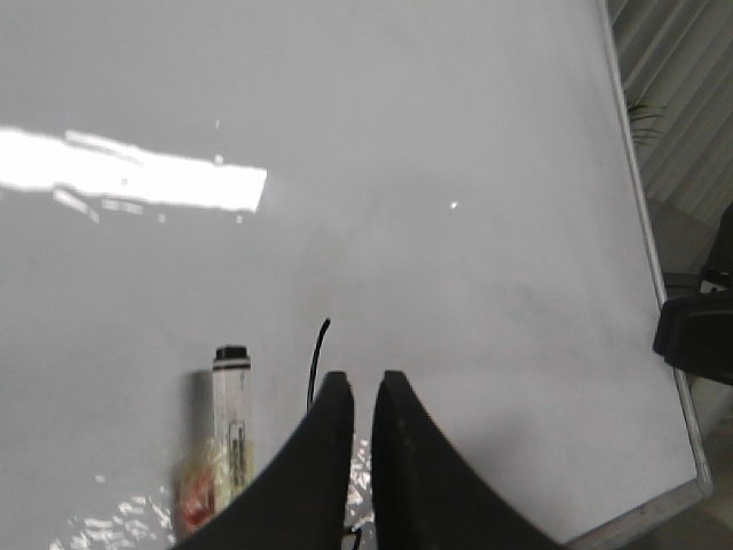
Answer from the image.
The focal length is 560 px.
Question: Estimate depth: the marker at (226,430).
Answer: 24.1 centimeters

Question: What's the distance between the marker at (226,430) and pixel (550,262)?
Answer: 29.4 centimeters

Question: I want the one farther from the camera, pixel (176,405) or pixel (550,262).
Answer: Pixel (550,262)

